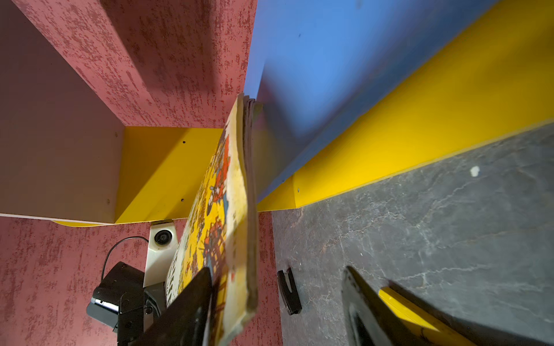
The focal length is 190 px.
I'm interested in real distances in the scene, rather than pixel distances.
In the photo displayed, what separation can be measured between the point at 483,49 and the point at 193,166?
462 mm

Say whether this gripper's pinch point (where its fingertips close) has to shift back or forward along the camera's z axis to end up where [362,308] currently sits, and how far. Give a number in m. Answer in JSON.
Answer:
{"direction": "back", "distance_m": 0.026}

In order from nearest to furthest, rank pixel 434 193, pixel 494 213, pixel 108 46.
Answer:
1. pixel 494 213
2. pixel 434 193
3. pixel 108 46

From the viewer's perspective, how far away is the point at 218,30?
1.173ft

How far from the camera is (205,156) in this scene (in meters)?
0.46

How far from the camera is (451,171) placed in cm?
16.7

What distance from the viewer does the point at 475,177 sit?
15.1 centimetres

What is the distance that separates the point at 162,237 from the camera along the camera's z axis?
0.28 meters

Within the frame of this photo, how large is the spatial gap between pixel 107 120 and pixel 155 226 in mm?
236

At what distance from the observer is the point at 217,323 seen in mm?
74

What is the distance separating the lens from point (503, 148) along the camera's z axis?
13.6cm

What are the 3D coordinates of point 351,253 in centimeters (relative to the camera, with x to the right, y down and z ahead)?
(12.0, 12.2, 29.7)

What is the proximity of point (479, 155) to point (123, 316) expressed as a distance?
1.304 ft

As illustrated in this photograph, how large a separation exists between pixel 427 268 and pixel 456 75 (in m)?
0.16

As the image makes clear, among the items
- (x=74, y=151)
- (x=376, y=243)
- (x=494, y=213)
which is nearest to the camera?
(x=494, y=213)

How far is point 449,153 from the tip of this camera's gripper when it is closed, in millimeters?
170

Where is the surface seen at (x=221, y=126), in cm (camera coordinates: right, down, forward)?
(-18.4, -13.7, 68.4)

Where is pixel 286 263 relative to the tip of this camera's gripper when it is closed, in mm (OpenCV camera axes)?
(42, 221, 497)

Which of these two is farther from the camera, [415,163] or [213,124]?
[213,124]

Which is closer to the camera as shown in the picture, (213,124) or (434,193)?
(434,193)

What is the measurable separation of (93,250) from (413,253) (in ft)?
2.88

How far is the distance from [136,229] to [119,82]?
476mm

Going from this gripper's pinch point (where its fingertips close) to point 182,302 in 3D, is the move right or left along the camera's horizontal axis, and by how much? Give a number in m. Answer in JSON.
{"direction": "left", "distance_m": 0.033}

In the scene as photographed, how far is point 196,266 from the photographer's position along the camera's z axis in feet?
0.42

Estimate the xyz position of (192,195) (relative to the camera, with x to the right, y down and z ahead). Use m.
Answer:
(-0.179, 0.056, 0.430)

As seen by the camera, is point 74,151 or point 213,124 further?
point 213,124

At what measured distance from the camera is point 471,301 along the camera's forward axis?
0.508ft
